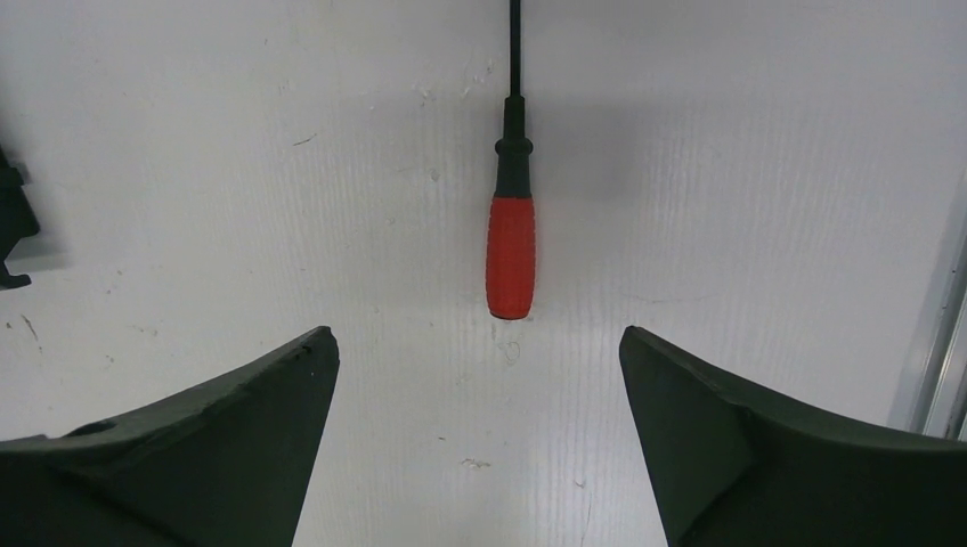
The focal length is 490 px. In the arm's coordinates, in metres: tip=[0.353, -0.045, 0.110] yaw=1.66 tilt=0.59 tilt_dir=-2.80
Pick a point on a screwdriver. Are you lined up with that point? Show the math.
Screwdriver: at (512, 234)
Where the gripper would land: (509, 268)
Gap right in the picture: about 0.000 m
Gap up in the picture: about 0.015 m
Picture right, in the arm's axes = (cos(yaw), sin(yaw)) = (cos(1.66), sin(1.66)) = (-0.089, 0.996)
Picture up, in the arm's axes = (-sin(yaw), cos(yaw)) = (-0.996, -0.089)
Move = gap right * picture right + gap up * picture up = 0.000 * (-0.089, 0.996) + 0.015 * (-0.996, -0.089) = (-0.015, -0.001) m
New position = tip + move = (0.353, -0.045) + (-0.015, -0.001) = (0.338, -0.046) m
Length of the move = sqrt((-0.015)^2 + (-0.001)^2) = 0.015 m
Lined up (within 0.02 m)? 0.015 < 0.02, so yes
